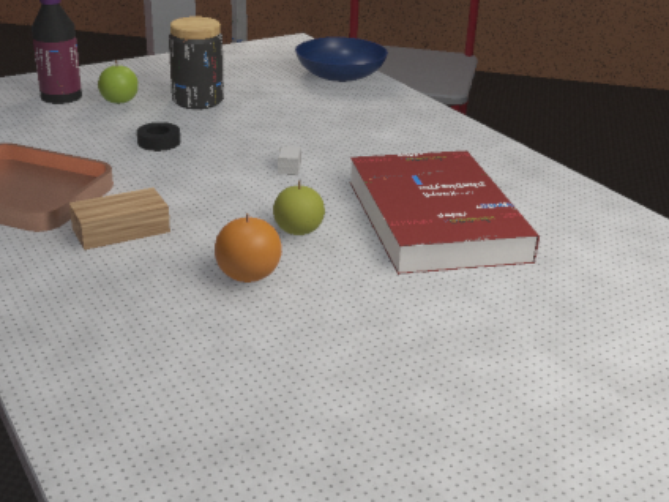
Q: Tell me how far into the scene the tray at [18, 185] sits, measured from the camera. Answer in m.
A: 1.112 meters.
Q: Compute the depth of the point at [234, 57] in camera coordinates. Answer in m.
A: 1.594 meters.
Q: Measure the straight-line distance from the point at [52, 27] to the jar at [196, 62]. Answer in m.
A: 0.219 meters.
